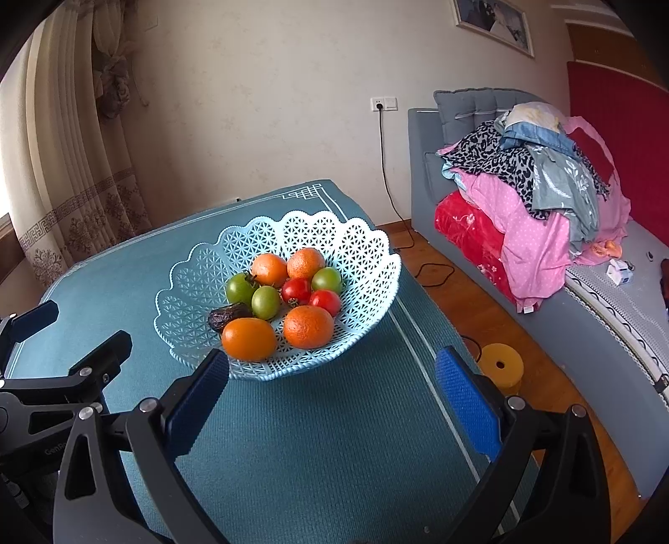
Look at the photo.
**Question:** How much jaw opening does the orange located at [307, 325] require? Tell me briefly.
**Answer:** My estimate is 3.8 centimetres.

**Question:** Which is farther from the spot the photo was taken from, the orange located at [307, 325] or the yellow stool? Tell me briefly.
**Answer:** The yellow stool sits farther back.

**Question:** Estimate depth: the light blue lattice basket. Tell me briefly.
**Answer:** Roughly 26.5 centimetres from the viewpoint.

